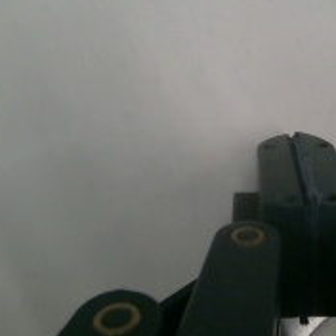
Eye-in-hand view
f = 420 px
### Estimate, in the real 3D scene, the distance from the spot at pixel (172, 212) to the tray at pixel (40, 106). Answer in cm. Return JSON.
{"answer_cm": 4.6}

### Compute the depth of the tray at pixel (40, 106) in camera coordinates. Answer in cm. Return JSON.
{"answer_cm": 11.9}

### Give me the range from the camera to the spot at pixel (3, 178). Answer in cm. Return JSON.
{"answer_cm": 11.9}

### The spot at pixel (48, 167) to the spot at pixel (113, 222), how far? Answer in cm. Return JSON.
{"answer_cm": 2.3}

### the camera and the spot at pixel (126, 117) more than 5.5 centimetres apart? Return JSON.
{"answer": true}

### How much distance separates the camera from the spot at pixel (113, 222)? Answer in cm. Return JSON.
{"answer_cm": 11.2}

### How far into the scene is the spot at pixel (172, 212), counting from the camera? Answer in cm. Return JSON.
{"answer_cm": 10.9}

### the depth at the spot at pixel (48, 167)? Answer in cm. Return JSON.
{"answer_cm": 11.7}

